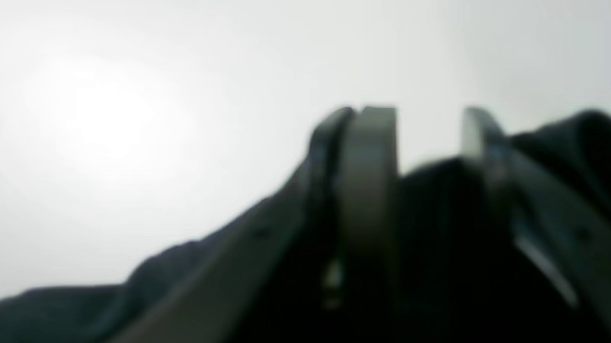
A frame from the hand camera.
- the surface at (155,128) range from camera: 21 centimetres
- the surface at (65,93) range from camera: 22 centimetres
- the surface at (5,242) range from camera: 22 centimetres
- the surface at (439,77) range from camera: 17 centimetres
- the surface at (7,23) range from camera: 23 centimetres
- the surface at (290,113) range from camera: 19 centimetres
